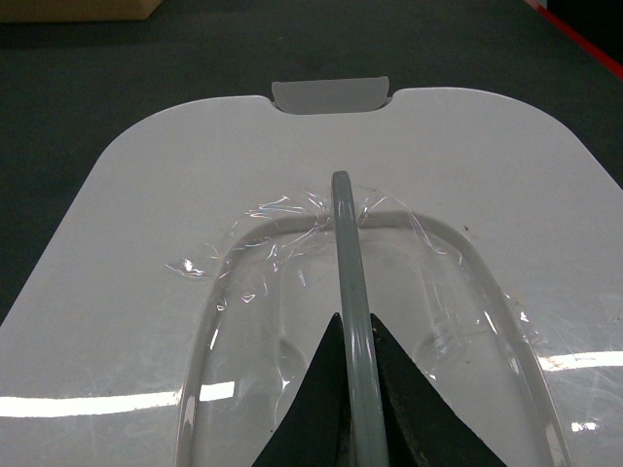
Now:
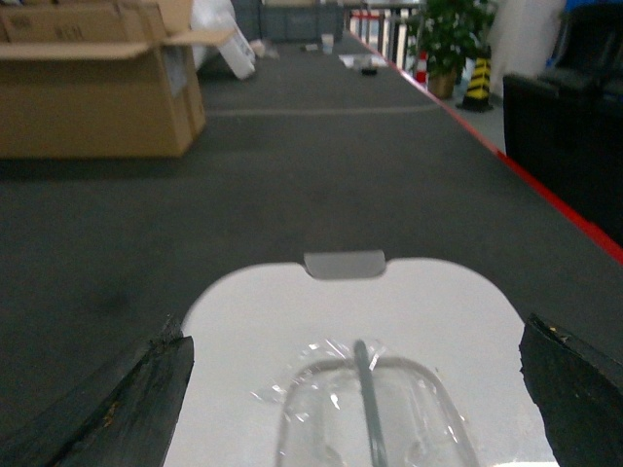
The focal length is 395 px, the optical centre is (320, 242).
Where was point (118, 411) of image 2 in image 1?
on the gripper
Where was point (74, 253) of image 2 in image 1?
[15, 130]
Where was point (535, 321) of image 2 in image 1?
on the gripper
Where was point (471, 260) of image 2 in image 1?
hidden
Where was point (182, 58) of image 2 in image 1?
out of view
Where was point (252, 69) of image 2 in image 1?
out of view
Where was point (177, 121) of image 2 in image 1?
out of view
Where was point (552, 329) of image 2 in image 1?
on the gripper
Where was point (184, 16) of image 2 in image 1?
out of view
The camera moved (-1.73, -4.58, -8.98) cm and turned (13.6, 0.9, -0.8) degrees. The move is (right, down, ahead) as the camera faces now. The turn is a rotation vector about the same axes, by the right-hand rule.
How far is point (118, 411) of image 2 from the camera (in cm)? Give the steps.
Match in image 1: it moves with the camera, so can't triangulate
Depth ≈ 7.1 cm
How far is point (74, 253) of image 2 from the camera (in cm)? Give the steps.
Match in image 1: (15, 130)
Lens distortion: small
Corrected for the turn = (15, 130) rotated by (-13.6, -0.9, 0.8) degrees = (18, 222)
Shift in x = 18 − 74 = -56 px
Pixels from centre = 18 − 320 = -302 px
Depth = (focal length × move right − pixels from centre × move ahead) ÷ shift = (395 × (-1.73) − (-302) × (-8.98)) ÷ (-56) = (-683.35 − 2711.96) ÷ (-56) = -3395.31 ÷ (-56) = 60.6 cm
